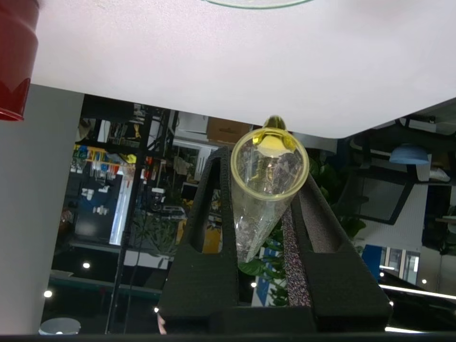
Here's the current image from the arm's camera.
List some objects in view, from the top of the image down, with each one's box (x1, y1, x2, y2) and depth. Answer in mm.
cardboard box: [207, 117, 251, 144], 2538 mm
blue lampshade: [389, 144, 429, 165], 1796 mm

